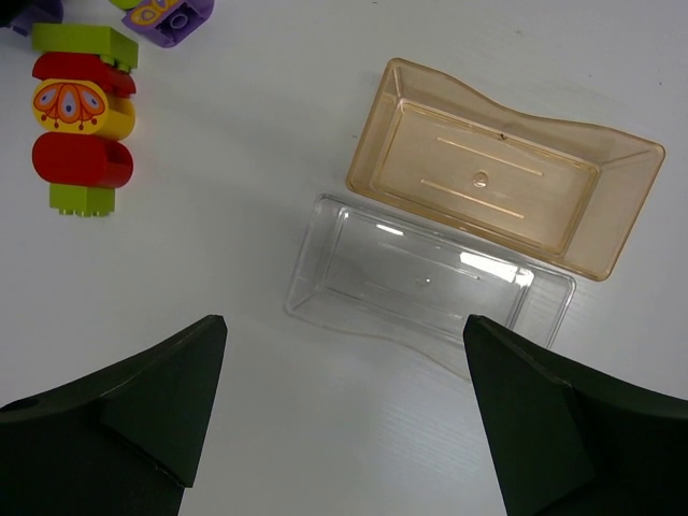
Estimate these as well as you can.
Direction in the image for moving the purple lego at (x=166, y=22) to the yellow block at (x=68, y=106)? Answer up or down.
down
Using the wrist camera's axes, express the position of the purple lego at (x=166, y=22) relative to the lime green lego at (x=99, y=40) as left/right, up/down and forward/back distances. (Unit: millimeters) Positive means right and down and forward.
(+47, -14, +2)
If the gripper wants to steer clear of the yellow block at (x=68, y=106), which way should it move laterally?
right
